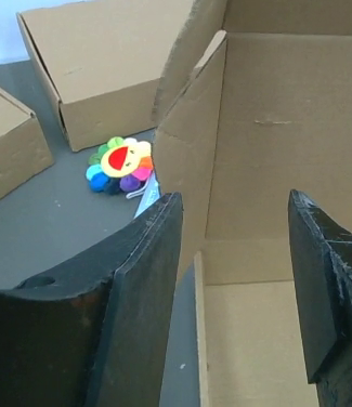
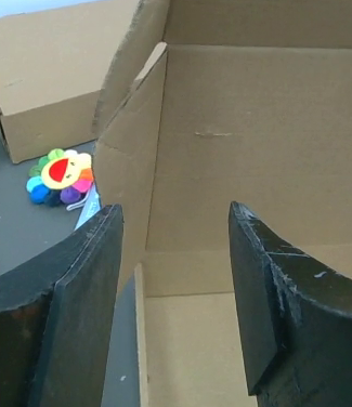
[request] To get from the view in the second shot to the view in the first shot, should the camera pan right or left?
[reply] Left
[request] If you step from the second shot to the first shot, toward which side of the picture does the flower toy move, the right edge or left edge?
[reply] Right edge
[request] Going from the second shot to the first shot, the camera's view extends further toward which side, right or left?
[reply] Left
